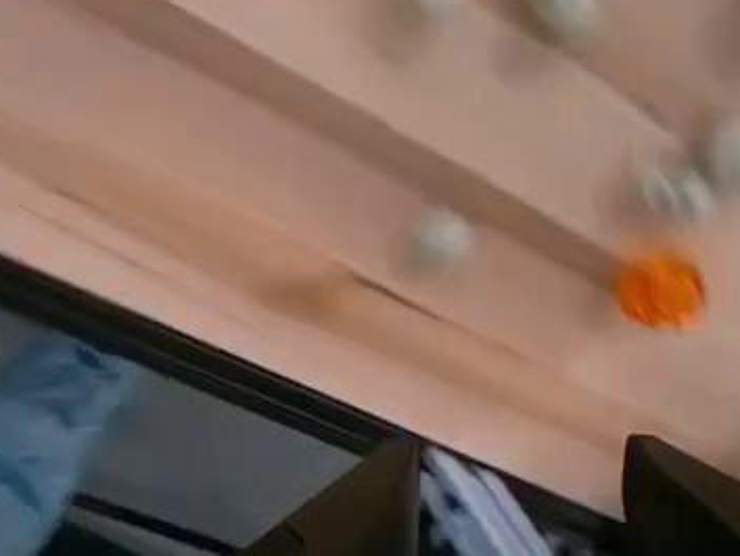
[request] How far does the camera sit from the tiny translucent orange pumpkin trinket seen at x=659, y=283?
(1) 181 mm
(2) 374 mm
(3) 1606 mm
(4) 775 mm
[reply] 1
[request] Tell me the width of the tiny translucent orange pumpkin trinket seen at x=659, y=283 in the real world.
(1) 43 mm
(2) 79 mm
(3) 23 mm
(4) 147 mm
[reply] 3
